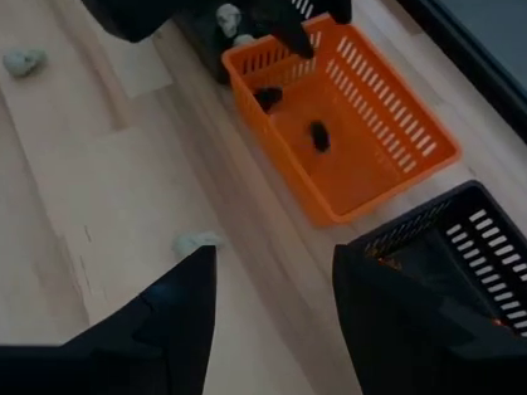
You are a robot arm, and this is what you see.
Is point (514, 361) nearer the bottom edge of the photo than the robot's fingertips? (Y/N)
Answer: Y.
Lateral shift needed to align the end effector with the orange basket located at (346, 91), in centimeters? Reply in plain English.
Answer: The arm's lateral step to align the jaws with the orange basket located at (346, 91) is 8.8 cm to the right.
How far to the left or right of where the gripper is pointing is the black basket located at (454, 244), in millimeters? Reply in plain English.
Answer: Lining my fingers up with the black basket located at (454, 244) takes a sideways move of 155 mm to the right.
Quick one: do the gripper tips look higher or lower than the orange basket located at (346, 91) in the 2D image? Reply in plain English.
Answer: The gripper tips are lower in the 2D image.
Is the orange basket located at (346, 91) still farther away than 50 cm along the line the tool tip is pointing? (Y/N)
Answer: N.
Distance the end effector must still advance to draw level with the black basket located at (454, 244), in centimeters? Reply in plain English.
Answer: The forward offset of the black basket located at (454, 244) from the gripper's fingertips along the approach axis is 17.6 cm.
